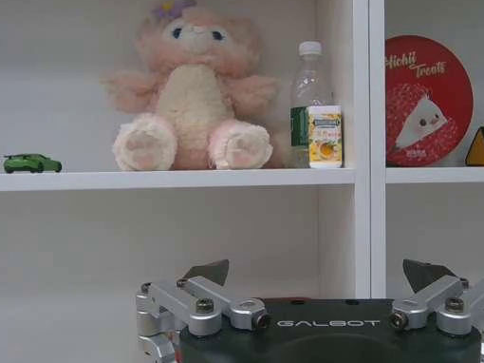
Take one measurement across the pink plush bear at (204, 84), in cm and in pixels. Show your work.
True size ≈ 23.7 cm
Edge pixels: (107, 86), (276, 83)
Apparent size = √((276 - 107)² + (86 - 83)²) = 169 px
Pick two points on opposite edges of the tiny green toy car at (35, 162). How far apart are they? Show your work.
True size ≈ 6.7 cm
Edge pixels: (4, 164), (60, 162)
Apparent size = √((60 - 4)² + (164 - 162)²) = 56 px
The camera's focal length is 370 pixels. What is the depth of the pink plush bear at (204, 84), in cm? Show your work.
Depth = focal length · true size / apparent size = 370 · 23.7 / 169 = 51.9 cm
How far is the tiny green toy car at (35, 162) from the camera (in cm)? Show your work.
Depth = focal length · true size / apparent size = 370 · 6.7 / 56 = 44.3 cm
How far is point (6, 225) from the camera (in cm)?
60.9
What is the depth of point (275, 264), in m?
0.669
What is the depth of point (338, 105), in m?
0.503
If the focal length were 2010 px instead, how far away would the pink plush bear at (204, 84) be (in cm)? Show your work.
Depth = focal length · true size / apparent size = 2010 · 23.7 / 169 = 281.9 cm
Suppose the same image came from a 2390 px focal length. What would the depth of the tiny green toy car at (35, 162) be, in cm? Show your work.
Depth = focal length · true size / apparent size = 2390 · 6.7 / 56 = 285.9 cm
